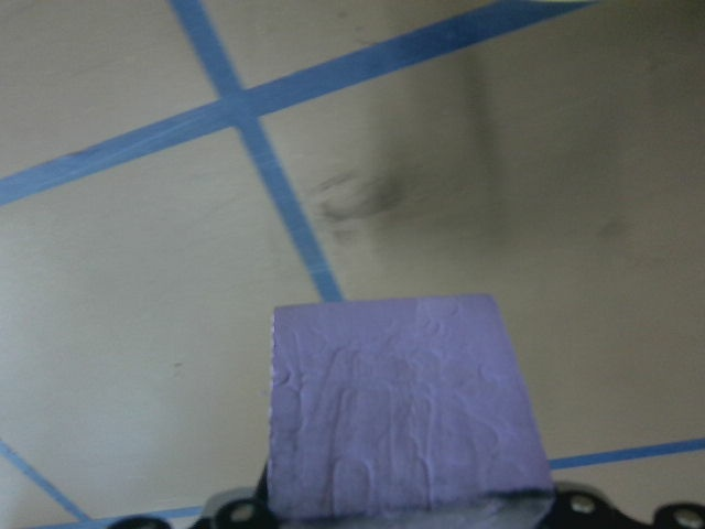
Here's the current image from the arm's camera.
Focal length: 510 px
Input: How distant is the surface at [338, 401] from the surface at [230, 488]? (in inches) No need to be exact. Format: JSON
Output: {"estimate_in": 10}
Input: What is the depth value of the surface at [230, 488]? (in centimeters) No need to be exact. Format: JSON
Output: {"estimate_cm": 33}
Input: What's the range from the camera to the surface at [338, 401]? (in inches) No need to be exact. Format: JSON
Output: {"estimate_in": 5}
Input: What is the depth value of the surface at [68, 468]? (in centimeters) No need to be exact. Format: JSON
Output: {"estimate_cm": 33}
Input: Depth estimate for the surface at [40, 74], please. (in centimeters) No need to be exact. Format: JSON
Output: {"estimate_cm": 18}
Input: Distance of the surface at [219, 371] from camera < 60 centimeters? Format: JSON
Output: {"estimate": true}
